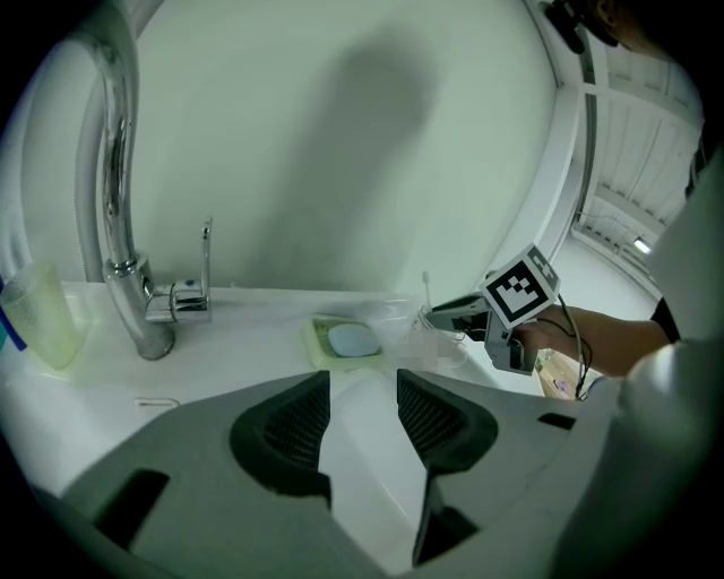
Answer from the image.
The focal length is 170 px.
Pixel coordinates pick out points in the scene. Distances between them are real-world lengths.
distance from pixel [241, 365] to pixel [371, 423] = 6.6 inches
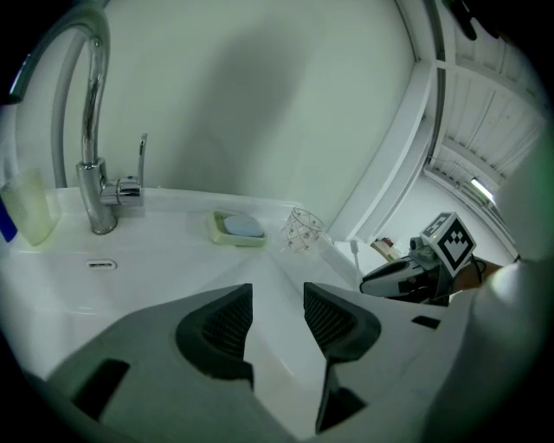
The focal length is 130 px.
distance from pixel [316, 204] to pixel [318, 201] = 0.9 inches
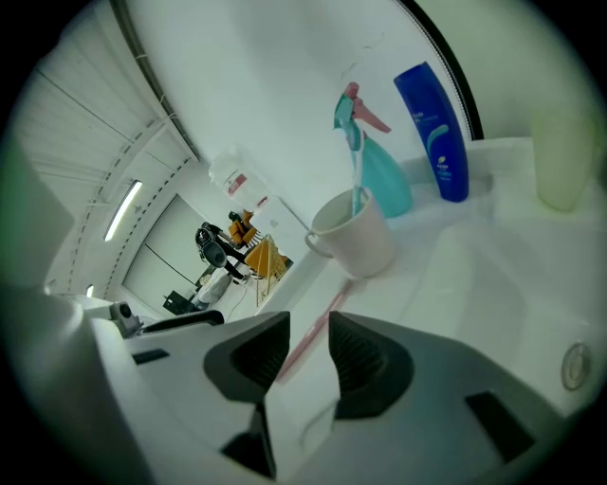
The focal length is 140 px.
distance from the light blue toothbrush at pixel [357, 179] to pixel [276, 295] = 9.1 inches
